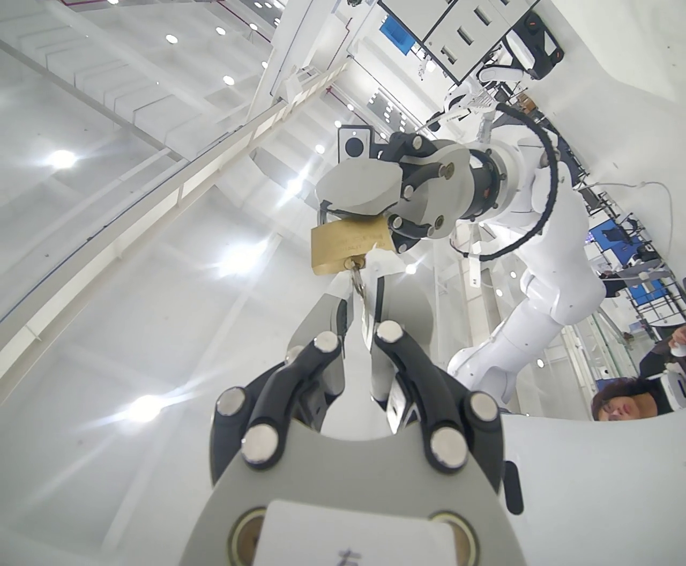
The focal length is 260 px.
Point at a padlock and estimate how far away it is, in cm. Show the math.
Location: (348, 241)
Edges: (311, 254), (389, 230)
Span in pixels = sqrt((389 - 311)^2 + (254 - 230)^2) = 82 px
Real span: about 4.7 cm
Depth = focal length * real span / span in pixels = 260 * 4.7 / 82 = 14.9 cm
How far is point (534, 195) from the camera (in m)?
0.287
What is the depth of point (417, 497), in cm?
6.1
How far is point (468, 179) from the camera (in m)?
0.212
